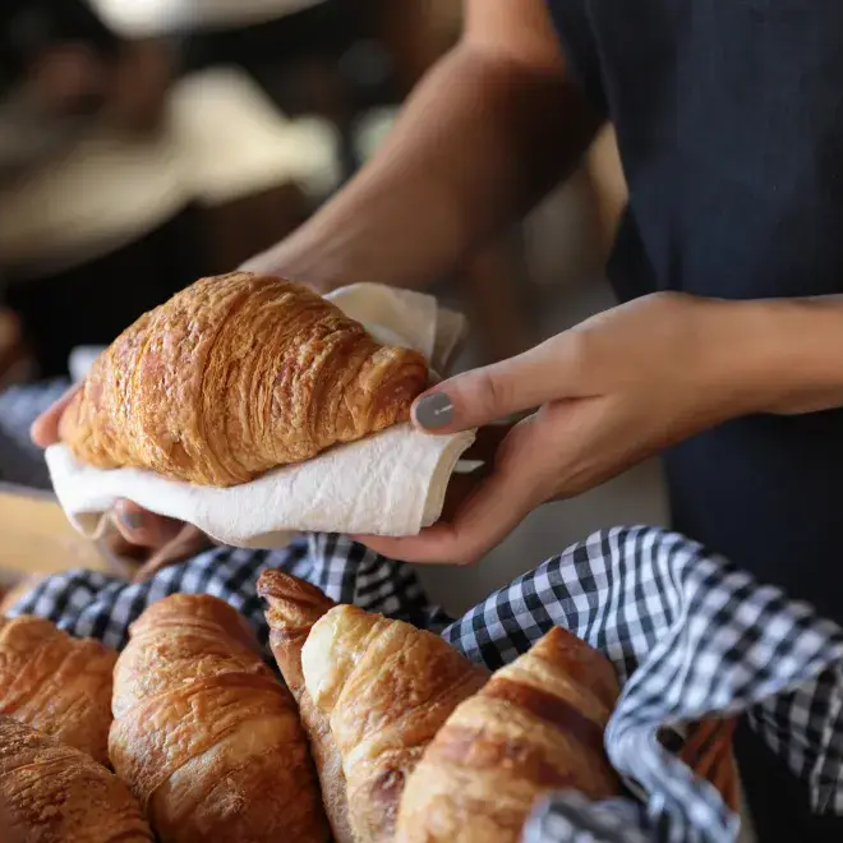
The estimated depth of the croissant at (x=236, y=385) from the camera is 0.684 m.
The folded napkin at (x=318, y=483) is at a depth of 0.683 m.
The distance between the camera and pixel (x=569, y=566) comes out to 0.624 m.
The z-distance from the camera to pixel (x=763, y=486) is 0.821 m.
The z-distance from the camera to pixel (x=354, y=571) is 0.700 m.
The distance of the croissant at (x=236, y=385) from the folded napkin at (x=318, y=483) is about 0.052 m.
